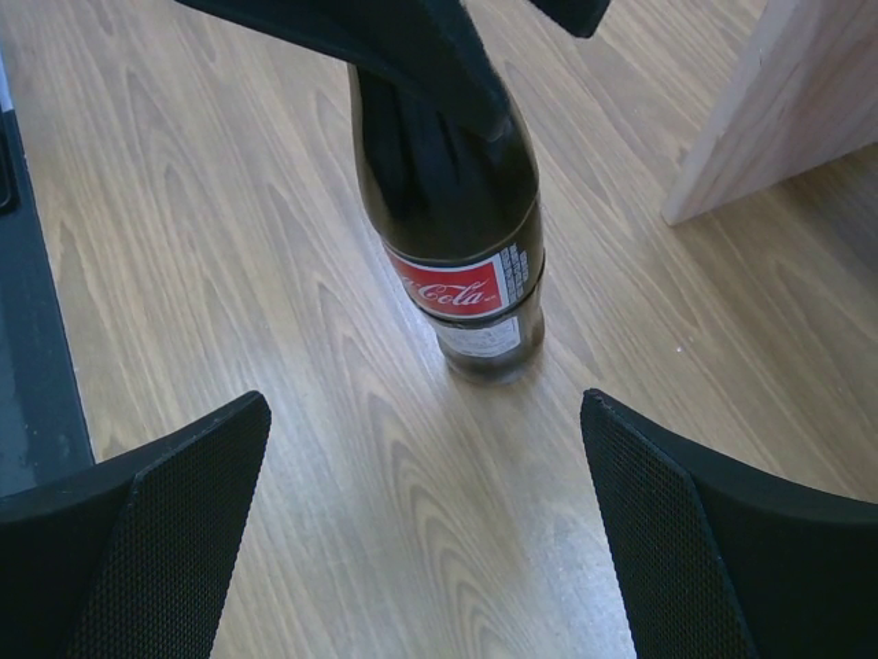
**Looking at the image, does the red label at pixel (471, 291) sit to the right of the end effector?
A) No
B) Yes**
B)

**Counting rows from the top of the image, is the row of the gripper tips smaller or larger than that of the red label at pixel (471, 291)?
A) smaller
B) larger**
B)

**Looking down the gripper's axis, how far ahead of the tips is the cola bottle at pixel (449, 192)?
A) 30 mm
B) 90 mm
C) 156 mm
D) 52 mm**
D)

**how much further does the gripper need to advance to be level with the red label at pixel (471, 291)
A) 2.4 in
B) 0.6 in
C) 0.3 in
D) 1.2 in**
A)

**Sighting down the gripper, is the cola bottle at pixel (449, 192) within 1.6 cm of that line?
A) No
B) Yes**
A)

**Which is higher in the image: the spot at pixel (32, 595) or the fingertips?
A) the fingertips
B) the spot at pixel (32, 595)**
A)

